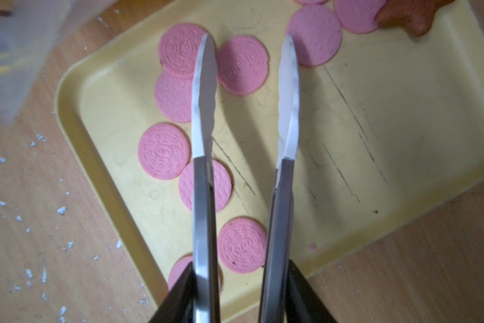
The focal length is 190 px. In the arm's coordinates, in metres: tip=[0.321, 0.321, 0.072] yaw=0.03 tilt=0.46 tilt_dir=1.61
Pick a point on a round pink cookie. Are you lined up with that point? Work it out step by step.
Round pink cookie: at (242, 59)
Going straight down, the gripper lands at: (236, 230)
Error right in the image: about 0.003 m
Error up in the image: about 0.128 m
Image right, in the arm's axes = (cos(yaw), sin(yaw)) = (cos(0.03), sin(0.03)) = (1.000, 0.030)
Image up, in the arm's axes = (-sin(yaw), cos(yaw)) = (-0.030, 1.000)
Move = error right * image right + error up * image up = 0.003 * (1.000, 0.030) + 0.128 * (-0.030, 1.000) = (-0.001, 0.128) m
New position = tip + move = (0.321, 0.321) + (-0.001, 0.128) = (0.320, 0.449) m
Distance to move = sqrt((-0.001)^2 + 0.128^2) = 0.128 m
Lined up (within 0.02 m)? 0.128 >= 0.02, so no
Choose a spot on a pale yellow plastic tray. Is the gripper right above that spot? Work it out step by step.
Pale yellow plastic tray: at (399, 142)
Going straight down, the gripper lands at: (236, 230)
Error right in the image: about 0.129 m
Error up in the image: about 0.067 m
Image right, in the arm's axes = (cos(yaw), sin(yaw)) = (cos(0.03), sin(0.03)) = (1.000, 0.030)
Image up, in the arm's axes = (-sin(yaw), cos(yaw)) = (-0.030, 1.000)
Move = error right * image right + error up * image up = 0.129 * (1.000, 0.030) + 0.067 * (-0.030, 1.000) = (0.127, 0.071) m
New position = tip + move = (0.321, 0.321) + (0.127, 0.071) = (0.448, 0.392) m
Distance to move = sqrt(0.127^2 + 0.071^2) = 0.145 m
Lined up (within 0.02 m)? 0.145 >= 0.02, so no
